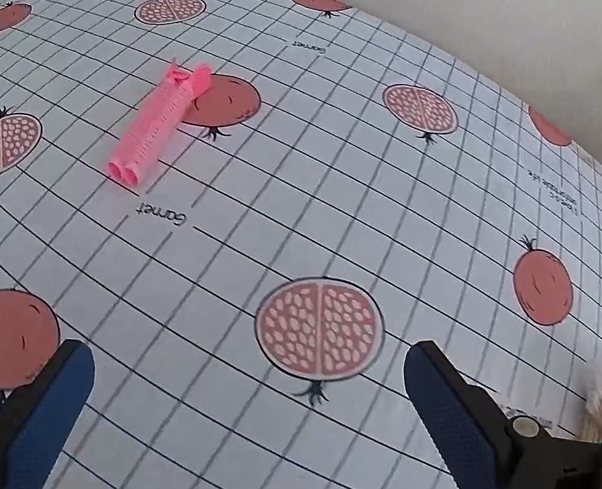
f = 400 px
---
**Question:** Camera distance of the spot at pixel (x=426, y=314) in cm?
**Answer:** Around 23.3 centimeters

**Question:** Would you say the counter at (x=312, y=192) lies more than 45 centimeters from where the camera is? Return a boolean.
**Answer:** False

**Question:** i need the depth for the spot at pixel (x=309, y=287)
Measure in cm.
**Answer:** Around 22.5 centimeters

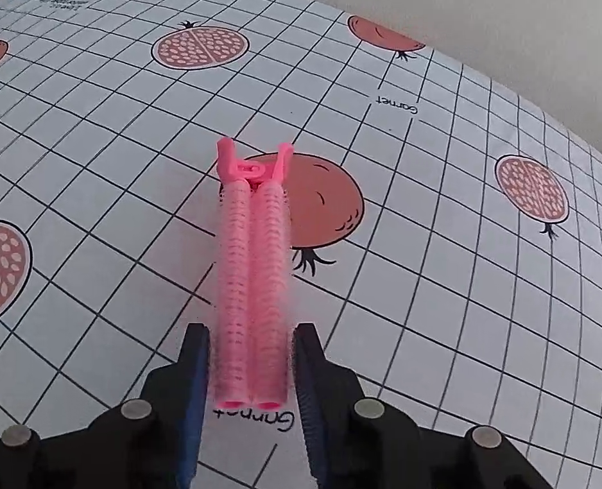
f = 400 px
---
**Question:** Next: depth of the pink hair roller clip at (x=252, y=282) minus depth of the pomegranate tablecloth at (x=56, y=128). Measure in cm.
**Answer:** Around -6.8 centimeters

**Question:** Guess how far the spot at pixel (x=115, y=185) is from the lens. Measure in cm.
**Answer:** Around 18.0 centimeters

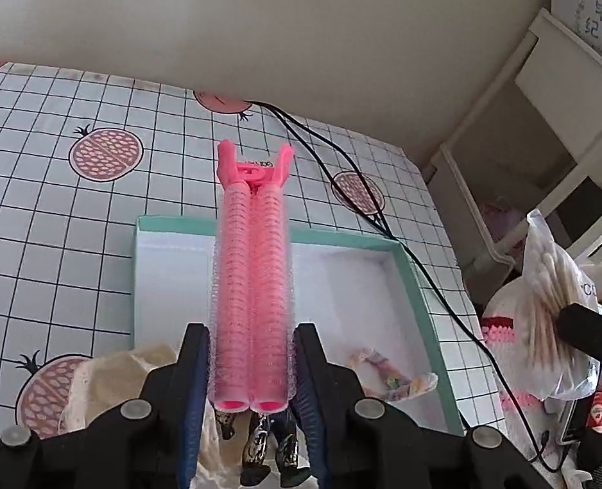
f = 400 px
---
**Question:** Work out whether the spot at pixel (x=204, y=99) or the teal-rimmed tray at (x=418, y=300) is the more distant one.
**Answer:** The spot at pixel (x=204, y=99)

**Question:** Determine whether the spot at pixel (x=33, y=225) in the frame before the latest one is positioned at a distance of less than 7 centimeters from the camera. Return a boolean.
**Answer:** False

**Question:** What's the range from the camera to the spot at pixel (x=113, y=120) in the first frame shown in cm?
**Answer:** Around 25.0 centimeters

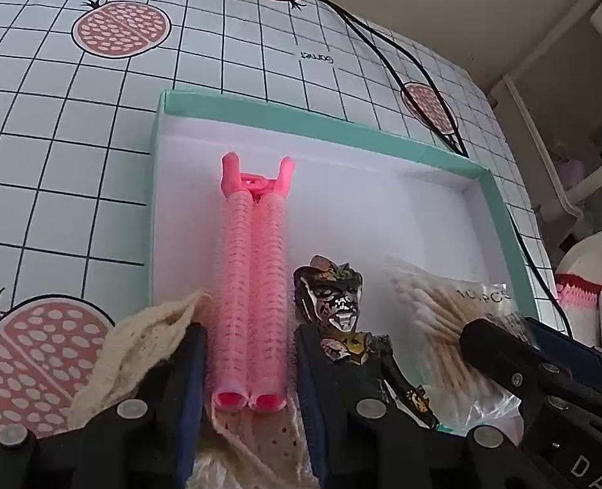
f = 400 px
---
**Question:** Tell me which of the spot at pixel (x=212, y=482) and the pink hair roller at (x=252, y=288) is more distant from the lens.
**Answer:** The pink hair roller at (x=252, y=288)

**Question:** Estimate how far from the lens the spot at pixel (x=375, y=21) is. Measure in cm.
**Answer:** Around 41.0 centimeters

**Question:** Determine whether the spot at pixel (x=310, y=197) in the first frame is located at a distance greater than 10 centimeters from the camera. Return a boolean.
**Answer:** True

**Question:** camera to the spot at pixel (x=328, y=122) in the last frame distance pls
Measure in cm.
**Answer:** Around 20.5 centimeters

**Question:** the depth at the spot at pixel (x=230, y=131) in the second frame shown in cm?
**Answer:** Around 21.2 centimeters

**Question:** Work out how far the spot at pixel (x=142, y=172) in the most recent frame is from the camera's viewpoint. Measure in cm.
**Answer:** Around 17.5 centimeters

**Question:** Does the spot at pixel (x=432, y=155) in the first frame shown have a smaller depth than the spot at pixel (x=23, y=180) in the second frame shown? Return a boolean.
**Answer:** False

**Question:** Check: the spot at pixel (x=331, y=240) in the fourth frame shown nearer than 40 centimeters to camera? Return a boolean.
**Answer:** True

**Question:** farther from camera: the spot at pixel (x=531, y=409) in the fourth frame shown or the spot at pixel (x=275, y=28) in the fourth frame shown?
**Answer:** The spot at pixel (x=275, y=28) in the fourth frame shown

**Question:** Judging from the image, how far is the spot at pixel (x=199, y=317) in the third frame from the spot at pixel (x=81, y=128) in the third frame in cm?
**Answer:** Around 20.9 centimeters

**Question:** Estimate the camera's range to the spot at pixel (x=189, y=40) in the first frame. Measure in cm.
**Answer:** Around 30.6 centimeters

